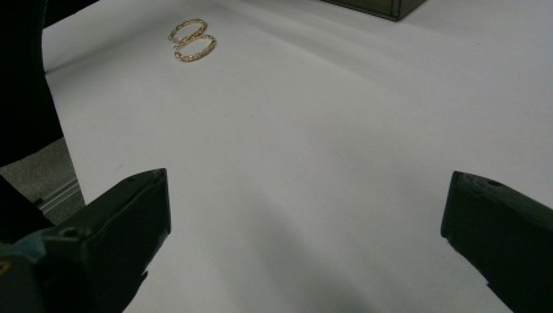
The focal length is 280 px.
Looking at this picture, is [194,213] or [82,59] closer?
[194,213]

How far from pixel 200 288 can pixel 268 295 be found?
0.122ft

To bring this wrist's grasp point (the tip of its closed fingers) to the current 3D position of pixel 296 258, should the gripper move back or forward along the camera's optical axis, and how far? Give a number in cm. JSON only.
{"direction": "forward", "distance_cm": 3.2}

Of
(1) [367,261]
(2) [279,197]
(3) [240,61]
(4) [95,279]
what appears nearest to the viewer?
(4) [95,279]

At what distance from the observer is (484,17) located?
0.690 ft

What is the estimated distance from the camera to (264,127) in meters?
0.20

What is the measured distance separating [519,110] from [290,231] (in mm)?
146

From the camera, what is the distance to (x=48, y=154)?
1.09 meters

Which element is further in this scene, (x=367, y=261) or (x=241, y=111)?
(x=241, y=111)

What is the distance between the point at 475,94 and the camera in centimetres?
17.3

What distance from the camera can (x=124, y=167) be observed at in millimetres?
217

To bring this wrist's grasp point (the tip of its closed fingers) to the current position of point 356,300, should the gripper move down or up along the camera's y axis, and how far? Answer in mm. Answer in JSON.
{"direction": "down", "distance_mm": 58}

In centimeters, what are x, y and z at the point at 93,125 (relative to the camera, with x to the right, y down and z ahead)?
(-16.9, -2.8, 26.0)

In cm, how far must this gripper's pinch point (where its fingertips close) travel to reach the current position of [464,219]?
5.7

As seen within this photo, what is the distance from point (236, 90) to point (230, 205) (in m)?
0.10

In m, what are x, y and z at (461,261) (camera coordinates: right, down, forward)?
(0.082, 0.047, 0.124)

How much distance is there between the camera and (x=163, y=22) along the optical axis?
35.1 cm

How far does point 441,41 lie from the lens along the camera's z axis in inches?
8.17

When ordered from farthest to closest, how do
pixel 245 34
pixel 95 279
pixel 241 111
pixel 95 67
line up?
1. pixel 95 67
2. pixel 245 34
3. pixel 241 111
4. pixel 95 279

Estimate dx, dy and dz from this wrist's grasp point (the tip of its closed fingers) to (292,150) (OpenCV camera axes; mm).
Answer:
(2, -10, 72)

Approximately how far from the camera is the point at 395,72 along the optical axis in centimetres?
20.1

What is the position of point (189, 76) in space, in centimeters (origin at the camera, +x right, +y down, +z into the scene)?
(-8.1, -7.5, 26.6)

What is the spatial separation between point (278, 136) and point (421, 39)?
0.13m

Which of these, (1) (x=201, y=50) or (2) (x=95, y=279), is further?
(1) (x=201, y=50)

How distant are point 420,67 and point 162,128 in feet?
0.66

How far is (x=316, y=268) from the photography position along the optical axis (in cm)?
13.9

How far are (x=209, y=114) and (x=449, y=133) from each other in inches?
6.60
